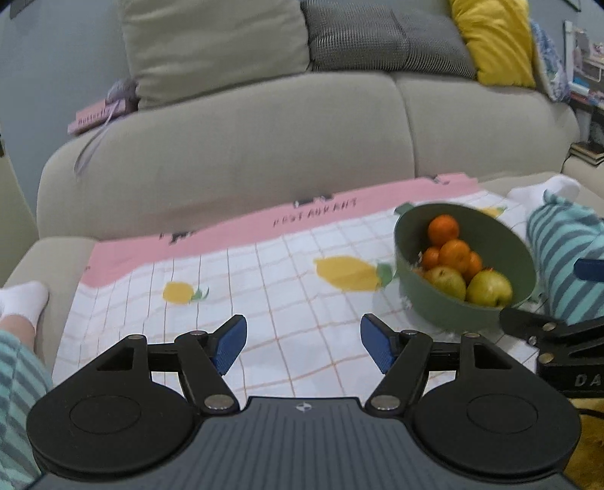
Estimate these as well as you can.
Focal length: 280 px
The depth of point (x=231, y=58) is 50.3 cm.
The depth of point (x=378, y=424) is 5.2 cm.
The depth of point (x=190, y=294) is 38.5 cm.
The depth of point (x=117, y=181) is 50.9 cm.
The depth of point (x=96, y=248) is 50.8 cm.
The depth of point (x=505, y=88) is 61.1 cm.
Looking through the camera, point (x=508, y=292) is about 26.1 cm away.
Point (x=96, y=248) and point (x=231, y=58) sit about 51.0 cm from each other.
